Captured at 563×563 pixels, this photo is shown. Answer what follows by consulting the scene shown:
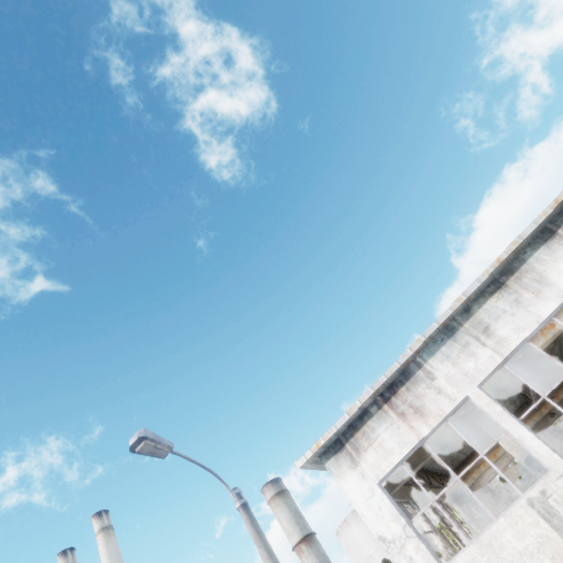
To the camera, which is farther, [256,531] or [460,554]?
[460,554]

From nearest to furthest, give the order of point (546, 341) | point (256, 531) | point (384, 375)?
1. point (256, 531)
2. point (384, 375)
3. point (546, 341)

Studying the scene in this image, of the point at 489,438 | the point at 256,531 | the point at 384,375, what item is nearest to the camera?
the point at 256,531

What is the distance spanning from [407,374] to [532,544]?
5.19 meters

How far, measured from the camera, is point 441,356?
11.8 meters

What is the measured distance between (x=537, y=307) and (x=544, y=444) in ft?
12.2

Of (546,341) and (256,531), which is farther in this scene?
(546,341)

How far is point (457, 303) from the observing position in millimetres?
11832

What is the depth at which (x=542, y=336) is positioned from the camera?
13087 mm

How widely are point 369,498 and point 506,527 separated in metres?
3.59

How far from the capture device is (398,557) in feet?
32.9

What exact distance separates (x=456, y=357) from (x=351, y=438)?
4.13m

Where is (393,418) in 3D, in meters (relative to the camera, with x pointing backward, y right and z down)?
(-11.78, 3.48, 4.29)

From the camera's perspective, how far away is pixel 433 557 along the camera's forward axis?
9.61 meters

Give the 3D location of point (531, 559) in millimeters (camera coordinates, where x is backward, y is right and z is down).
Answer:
(-8567, 5916, 6604)

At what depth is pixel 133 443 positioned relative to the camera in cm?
790

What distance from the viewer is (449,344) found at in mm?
11846

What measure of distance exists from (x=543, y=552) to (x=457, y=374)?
4634mm

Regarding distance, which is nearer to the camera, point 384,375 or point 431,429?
point 431,429

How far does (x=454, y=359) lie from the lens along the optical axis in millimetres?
11573

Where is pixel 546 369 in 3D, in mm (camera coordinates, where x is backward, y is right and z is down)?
(-23311, 16194, 5519)

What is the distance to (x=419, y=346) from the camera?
1191cm

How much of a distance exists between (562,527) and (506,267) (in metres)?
7.00
